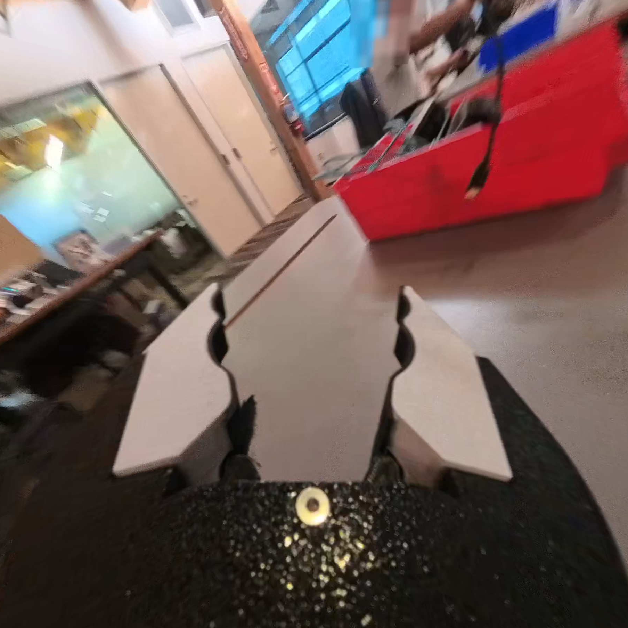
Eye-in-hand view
The range from the camera to point (244, 258) is 12.2 ft.
Relative to the camera, point (329, 144) sits at a depth of 13.6 ft.
The distance between the camera and point (47, 125) comes out to 9.3 ft.
Point (157, 354) sits 0.3 ft from the camera.
From where the picture was taken, point (624, 301) is about 0.6 ft away.
Measured from the camera, point (104, 435) is 0.2 ft away.
In this image, the depth of point (202, 161) is roughly 13.0 ft.
